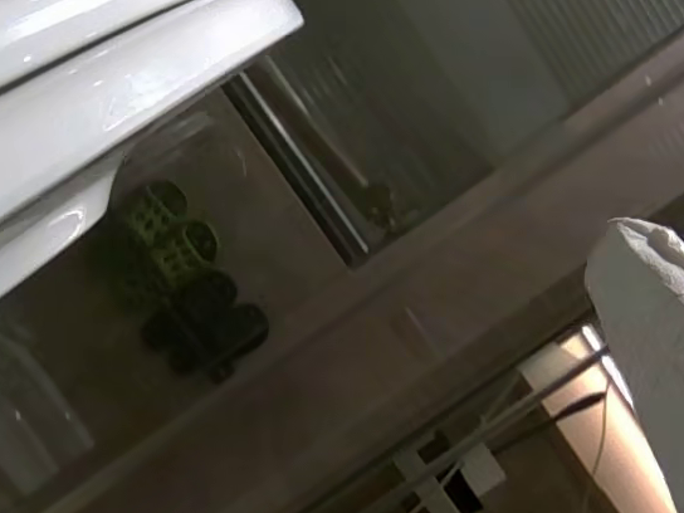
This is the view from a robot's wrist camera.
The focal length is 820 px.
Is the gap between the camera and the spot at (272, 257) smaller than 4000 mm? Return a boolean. true
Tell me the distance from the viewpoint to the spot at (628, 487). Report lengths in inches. approximately 67.2 in
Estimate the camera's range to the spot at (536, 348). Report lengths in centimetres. approximately 127.0 cm
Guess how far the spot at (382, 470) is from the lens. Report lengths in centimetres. approximately 128.0 cm
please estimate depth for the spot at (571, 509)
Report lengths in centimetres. approximately 169.9 cm
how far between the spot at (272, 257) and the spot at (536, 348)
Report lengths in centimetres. approximately 59.4 cm
